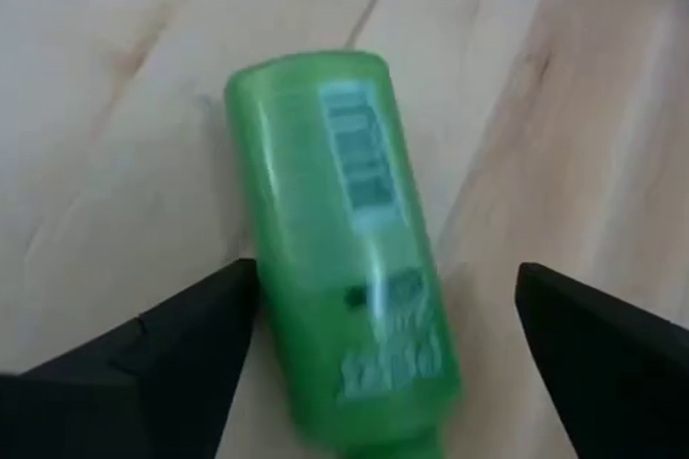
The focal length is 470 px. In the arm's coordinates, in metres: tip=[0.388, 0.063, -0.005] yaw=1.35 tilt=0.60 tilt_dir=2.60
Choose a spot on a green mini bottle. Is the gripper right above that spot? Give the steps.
Green mini bottle: at (348, 271)
Where the gripper would land: (388, 281)
Error right in the image ≈ -0.014 m
Error up in the image ≈ 0.001 m
Image right, in the arm's axes = (cos(yaw), sin(yaw)) = (cos(1.35), sin(1.35)) = (0.219, 0.976)
Image up, in the arm's axes = (-sin(yaw), cos(yaw)) = (-0.976, 0.219)
Move = error right · image right + error up · image up = -0.014 · (0.219, 0.976) + 0.001 · (-0.976, 0.219) = (-0.004, -0.013) m
Target = tip + move = (0.388, 0.063) + (-0.004, -0.013) = (0.384, 0.050) m
Distance to move = √((-0.004)² + (-0.013)²) = 0.014 m
Lined up (within 0.02 m)? 0.014 < 0.02, so yes
